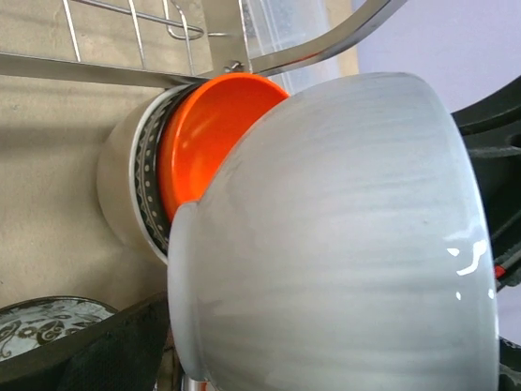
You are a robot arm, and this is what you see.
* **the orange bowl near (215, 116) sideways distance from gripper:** 4.4 cm to the left.
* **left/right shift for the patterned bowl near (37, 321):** 11.9 cm to the left.
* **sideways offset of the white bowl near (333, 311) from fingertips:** 1.2 cm to the right.
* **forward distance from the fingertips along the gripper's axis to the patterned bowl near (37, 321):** 1.3 cm.
